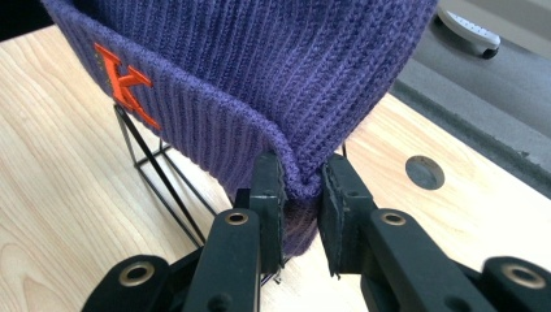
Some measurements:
how far past point x=73, y=165 is point x=394, y=118, depth-wise
8.1 centimeters
How far is point x=73, y=165 to point x=368, y=125?
36.6 centimeters
Which is farther out, point x=368, y=125 or point x=52, y=212?
point x=368, y=125
How far does point x=433, y=161 sit from point x=52, y=212?
44.2 centimeters
At what distance from the camera does point x=299, y=148 appear?
8.9 centimeters
In terms of depth, which comes first from the camera: point x=433, y=161 or point x=473, y=121?
point x=433, y=161
Could you tell me how far apart point x=394, y=118 and point x=473, y=121 really are?
108.3 centimeters
